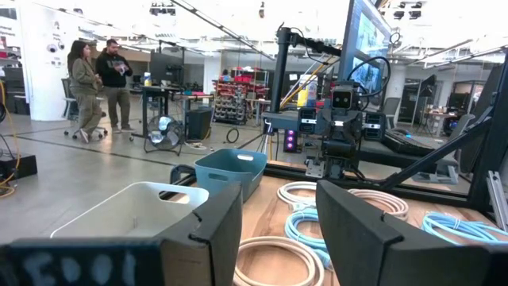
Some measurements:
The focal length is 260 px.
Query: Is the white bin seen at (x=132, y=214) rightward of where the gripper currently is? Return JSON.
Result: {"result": false}
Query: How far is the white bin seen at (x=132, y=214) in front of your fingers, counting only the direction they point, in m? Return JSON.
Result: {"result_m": 0.279}
